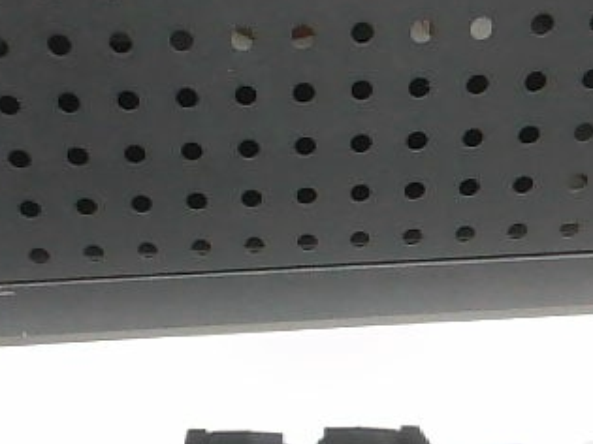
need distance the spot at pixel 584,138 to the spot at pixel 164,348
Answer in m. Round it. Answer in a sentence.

The Euclidean distance from the spot at pixel 584,138 to the spot at pixel 164,348 measures 0.14 m.

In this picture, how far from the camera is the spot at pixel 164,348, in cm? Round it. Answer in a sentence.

The distance from the camera to the spot at pixel 164,348 is 29 cm.

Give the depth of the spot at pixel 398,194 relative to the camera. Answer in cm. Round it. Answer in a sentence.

The camera is separated from the spot at pixel 398,194 by 27 cm.

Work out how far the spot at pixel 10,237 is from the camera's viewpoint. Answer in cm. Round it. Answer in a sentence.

Seen from the camera, the spot at pixel 10,237 lies at a depth of 28 cm.

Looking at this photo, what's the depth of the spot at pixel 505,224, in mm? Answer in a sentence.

From the viewpoint of this photo, the spot at pixel 505,224 is 280 mm away.

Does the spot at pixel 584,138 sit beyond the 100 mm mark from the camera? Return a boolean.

True

